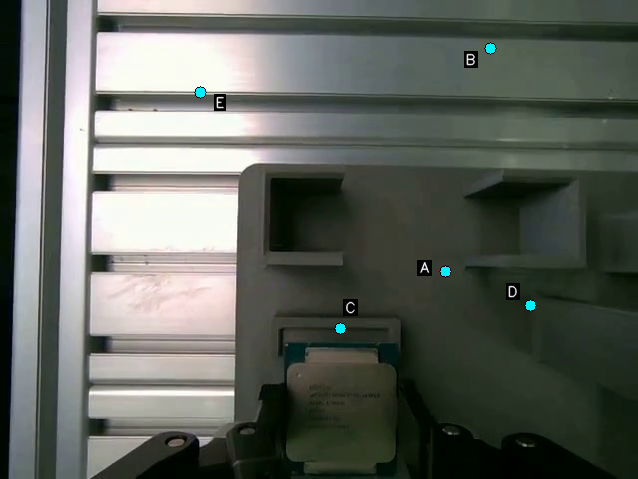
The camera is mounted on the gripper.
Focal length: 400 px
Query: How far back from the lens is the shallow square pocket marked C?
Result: approx. 177 mm
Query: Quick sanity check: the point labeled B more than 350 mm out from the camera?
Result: nope
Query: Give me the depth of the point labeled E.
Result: approx. 197 mm
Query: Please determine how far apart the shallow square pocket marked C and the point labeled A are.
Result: approx. 58 mm
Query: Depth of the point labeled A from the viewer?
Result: approx. 189 mm
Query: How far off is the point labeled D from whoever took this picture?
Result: approx. 189 mm
